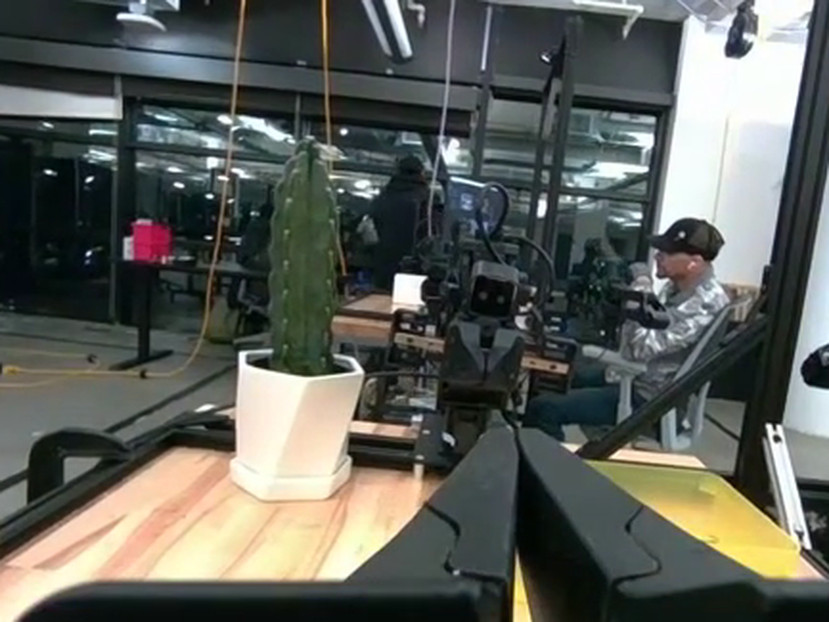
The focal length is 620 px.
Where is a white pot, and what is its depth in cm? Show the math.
Location: (291, 466)
Opposite edges: (235, 423), (348, 431)
Size in the image = sqrt((348 - 235)**2 + (431 - 423)**2) = 113 px
True size ~ 11.9 cm
Depth = focal length * true size / size in the image = 620 * 11.9 / 113 = 65.3 cm
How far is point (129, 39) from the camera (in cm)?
443.3
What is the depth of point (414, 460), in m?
0.77
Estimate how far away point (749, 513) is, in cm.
58.2
